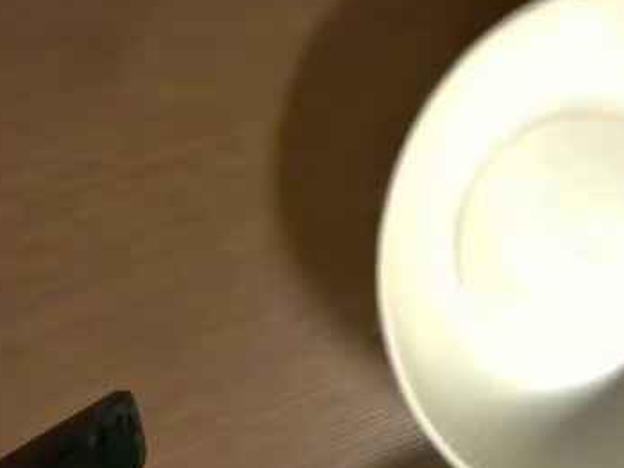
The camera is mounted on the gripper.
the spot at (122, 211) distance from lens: 9 inches
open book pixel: can't see any open book
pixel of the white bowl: (623, 267)
